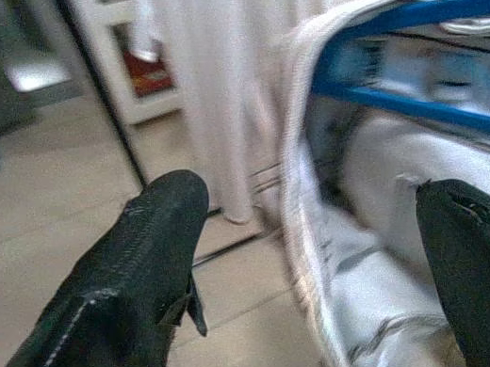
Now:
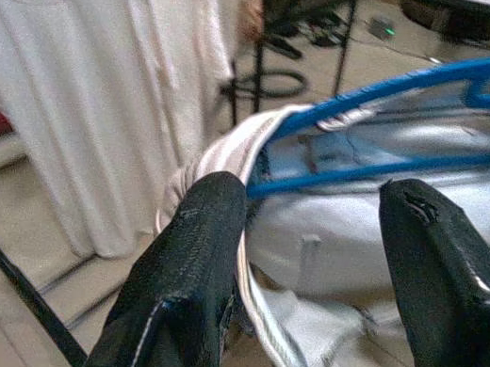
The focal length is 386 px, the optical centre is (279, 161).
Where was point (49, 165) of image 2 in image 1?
[196, 120]
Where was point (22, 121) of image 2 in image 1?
[180, 76]
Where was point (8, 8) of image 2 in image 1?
out of view
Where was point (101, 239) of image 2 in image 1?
[228, 198]
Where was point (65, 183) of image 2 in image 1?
[207, 140]
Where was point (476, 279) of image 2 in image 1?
on the gripper
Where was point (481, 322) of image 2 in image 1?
on the gripper
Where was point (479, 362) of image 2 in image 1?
on the gripper
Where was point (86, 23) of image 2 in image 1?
out of view
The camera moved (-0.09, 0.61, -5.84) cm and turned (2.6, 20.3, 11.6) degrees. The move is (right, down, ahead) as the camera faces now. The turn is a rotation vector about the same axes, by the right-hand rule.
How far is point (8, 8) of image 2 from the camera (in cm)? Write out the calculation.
Same point in image 1: out of view, so can't triangulate
Depth by eye ≈ 63.2 cm
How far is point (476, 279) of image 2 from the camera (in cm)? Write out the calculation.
Same point in image 1: it moves with the camera, so can't triangulate
Depth by eye ≈ 6.3 cm
